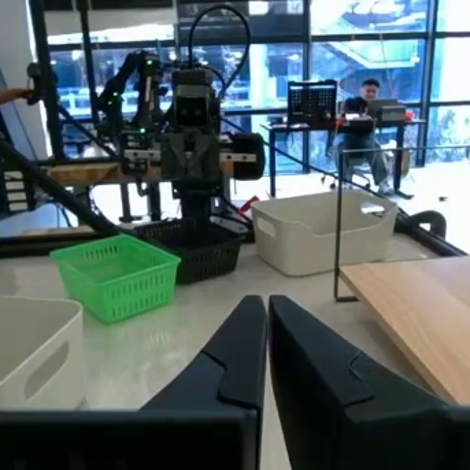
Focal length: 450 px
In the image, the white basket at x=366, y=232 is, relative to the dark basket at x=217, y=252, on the right.
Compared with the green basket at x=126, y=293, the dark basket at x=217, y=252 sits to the right in the photo.
